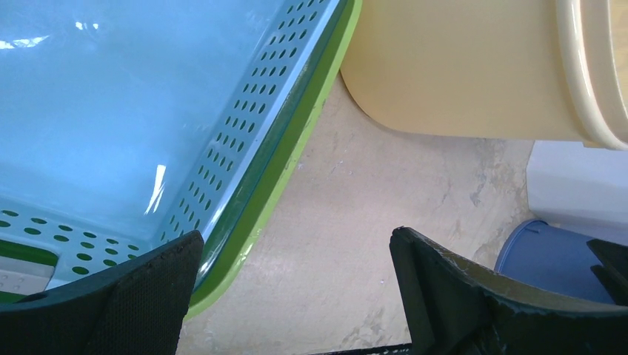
Input: Is the spot at (x=483, y=306) further away from the camera than the spot at (x=5, y=195)? Write 1 for yes and 0 for no.
Output: 0
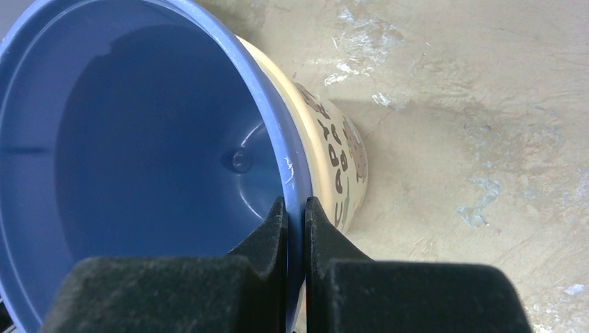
Input: Is the spot at (x=103, y=200) further away from the camera than the spot at (x=277, y=61)? Write 1 for yes and 0 for no.
Output: 0
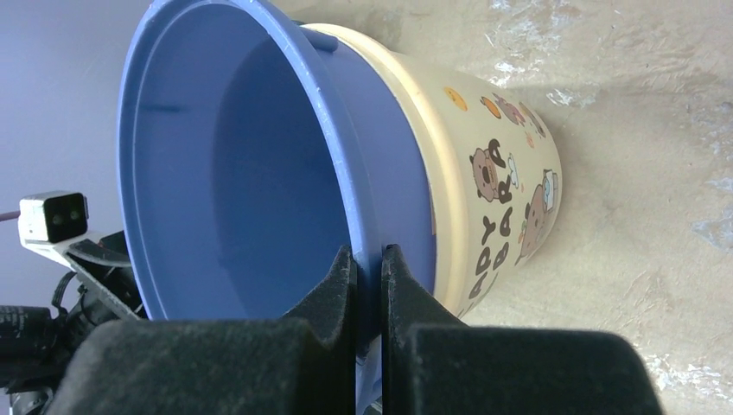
Input: Is the spot at (x=345, y=116) further away from the camera than the spot at (x=277, y=169)? Write 1 for yes and 0 for no.
Output: 0
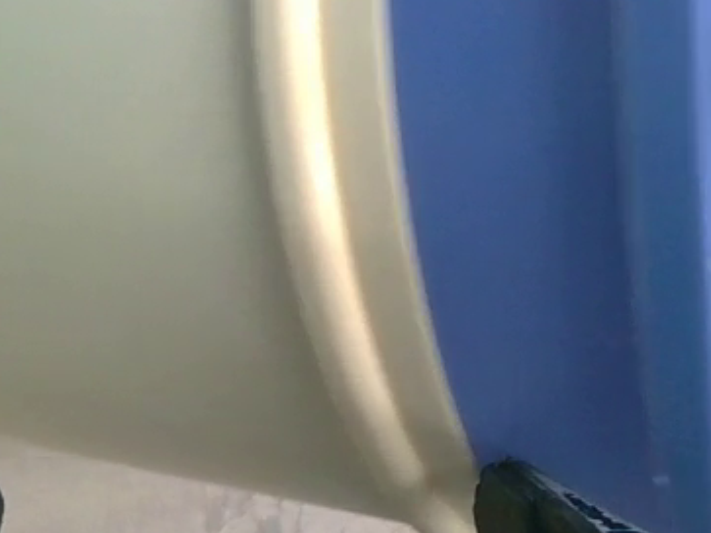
Input: Is the spot at (x=28, y=508) further away from the camera than the spot at (x=692, y=451)? Write 1 for yes and 0 for no.
Output: 1
